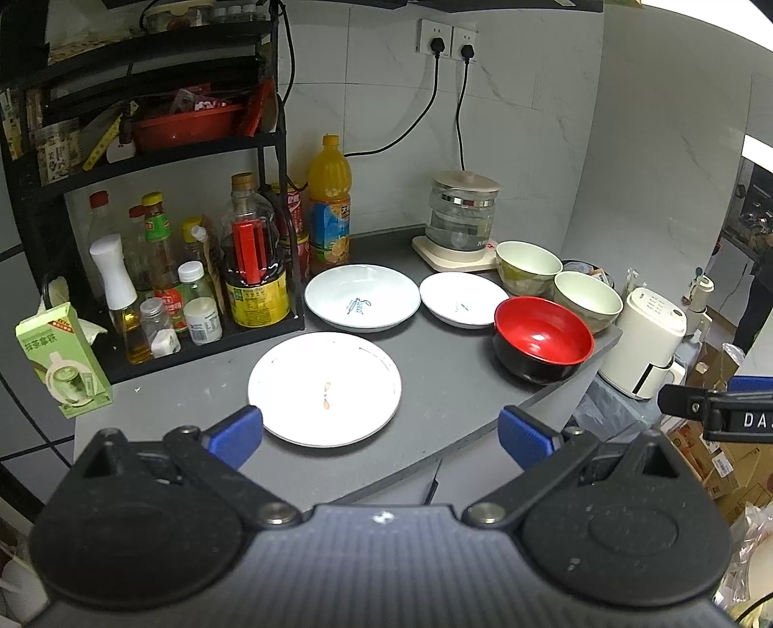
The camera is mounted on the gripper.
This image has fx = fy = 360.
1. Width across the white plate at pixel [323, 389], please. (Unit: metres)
around 0.204 metres
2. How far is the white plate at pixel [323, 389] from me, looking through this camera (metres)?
around 0.497 metres
